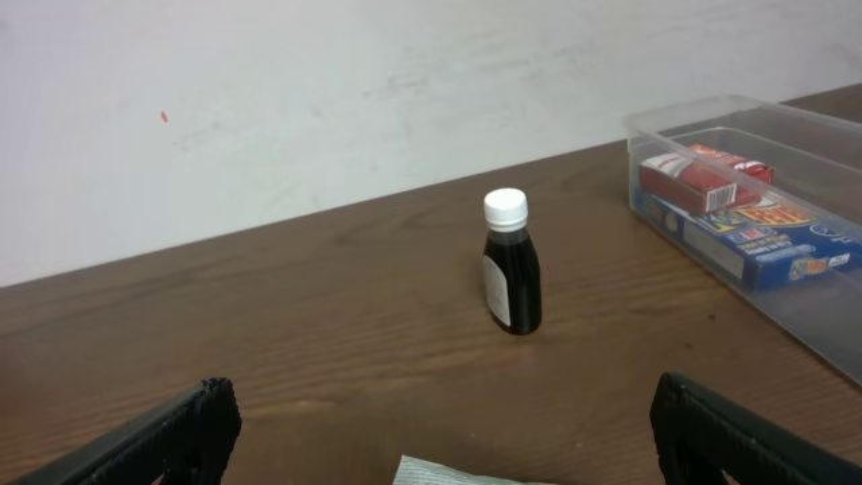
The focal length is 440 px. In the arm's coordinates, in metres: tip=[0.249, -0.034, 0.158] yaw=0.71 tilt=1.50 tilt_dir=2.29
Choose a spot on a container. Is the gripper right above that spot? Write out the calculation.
Container: at (800, 283)
Spot straight below the gripper: below the picture
Error right in the picture ≈ 0.224 m
Error up in the picture ≈ 0.166 m
Picture right, in the arm's axes = (cos(yaw), sin(yaw)) = (cos(0.71), sin(0.71)) = (0.758, 0.652)
Picture up, in the arm's axes = (-sin(yaw), cos(yaw)) = (-0.652, 0.758)
Move = error right · picture right + error up · picture up = 0.224 · (0.758, 0.652) + 0.166 · (-0.652, 0.758) = (0.062, 0.272) m
Target = tip + move = (0.249, -0.034) + (0.062, 0.272) = (0.311, 0.238) m
Length of the move = √(0.062² + 0.272²) = 0.279 m
Lined up (within 0.02 m)? 0.279 ≥ 0.02, so no
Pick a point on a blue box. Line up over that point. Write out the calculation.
Blue box: at (771, 247)
Spot straight below the gripper: below the picture
Error right in the picture ≈ 0.225 m
Error up in the picture ≈ 0.199 m
Picture right, in the arm's axes = (cos(yaw), sin(yaw)) = (cos(0.71), sin(0.71)) = (0.758, 0.652)
Picture up, in the arm's axes = (-sin(yaw), cos(yaw)) = (-0.652, 0.758)
Move = error right · picture right + error up · picture up = 0.225 · (0.758, 0.652) + 0.199 · (-0.652, 0.758) = (0.041, 0.298) m
Target = tip + move = (0.249, -0.034) + (0.041, 0.298) = (0.290, 0.264) m
Length of the move = √(0.041² + 0.298²) = 0.301 m
Lined up to begin with (within 0.02 m)? 0.301 ≥ 0.02, so no
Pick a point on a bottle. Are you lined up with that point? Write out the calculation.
Bottle: at (509, 262)
Spot straight below the gripper: below the picture
Error right in the picture ≈ 0.040 m
Error up in the picture ≈ 0.199 m
Picture right, in the arm's axes = (cos(yaw), sin(yaw)) = (cos(0.71), sin(0.71)) = (0.758, 0.652)
Picture up, in the arm's axes = (-sin(yaw), cos(yaw)) = (-0.652, 0.758)
Move = error right · picture right + error up · picture up = 0.040 · (0.758, 0.652) + 0.199 · (-0.652, 0.758) = (-0.099, 0.177) m
Target = tip + move = (0.249, -0.034) + (-0.099, 0.177) = (0.150, 0.143) m
Length of the move = √((-0.099)² + 0.177²) = 0.203 m
Lined up (within 0.02 m)? 0.203 ≥ 0.02, so no
